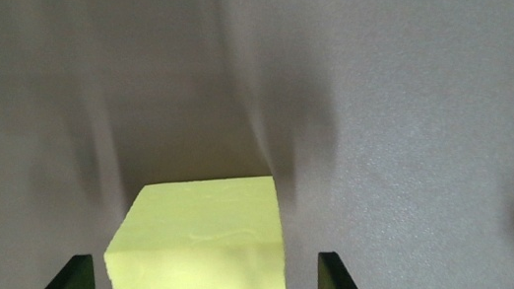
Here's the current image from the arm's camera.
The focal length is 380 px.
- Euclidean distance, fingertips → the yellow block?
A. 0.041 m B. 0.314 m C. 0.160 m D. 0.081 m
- A
